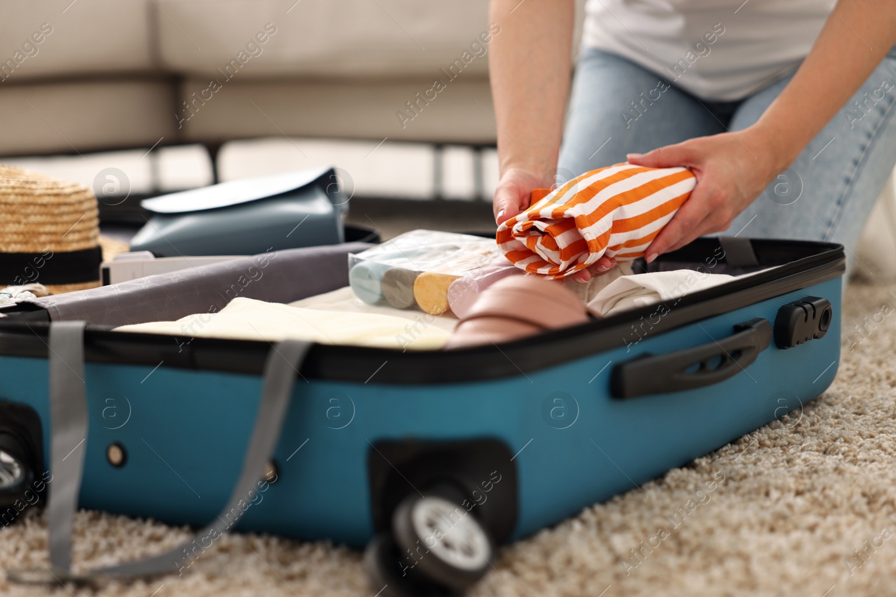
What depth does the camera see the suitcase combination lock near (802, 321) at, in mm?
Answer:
1153 mm
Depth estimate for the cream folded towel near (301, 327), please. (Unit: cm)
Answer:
110.9 cm
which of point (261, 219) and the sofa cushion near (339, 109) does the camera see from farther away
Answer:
The sofa cushion near (339, 109)
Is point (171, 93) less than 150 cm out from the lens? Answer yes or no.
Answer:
No
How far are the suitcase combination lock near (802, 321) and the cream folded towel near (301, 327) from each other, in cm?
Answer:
45.9 cm
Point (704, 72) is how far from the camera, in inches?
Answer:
63.7 in
